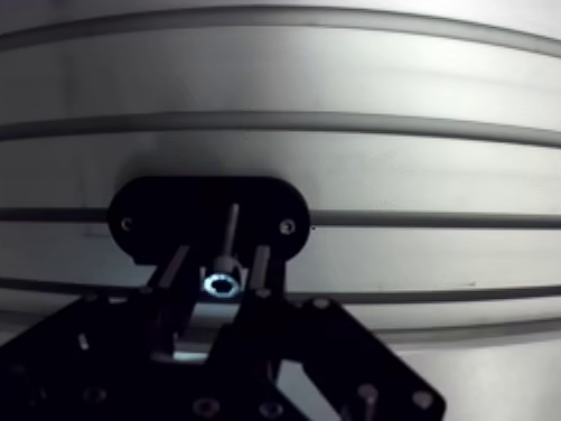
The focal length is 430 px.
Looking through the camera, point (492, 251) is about 0.225 m away.
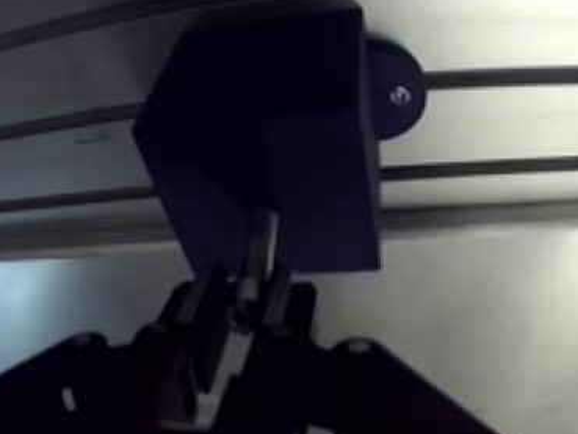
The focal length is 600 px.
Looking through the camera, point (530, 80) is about 0.238 m away.
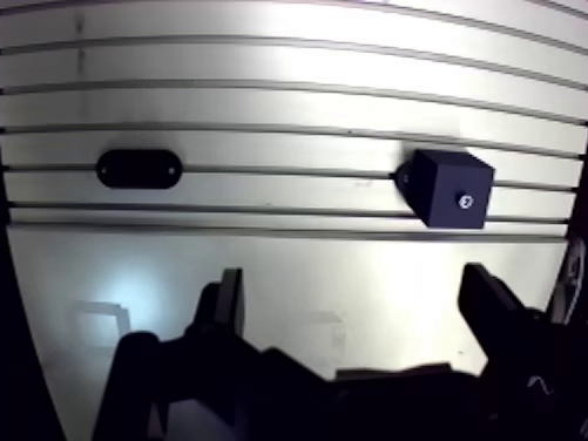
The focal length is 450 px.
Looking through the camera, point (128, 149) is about 0.497 m away.
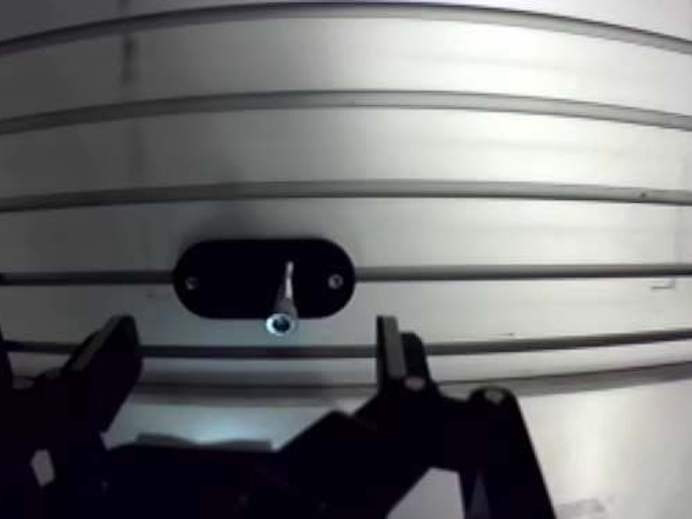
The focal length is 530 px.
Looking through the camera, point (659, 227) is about 0.301 m away.
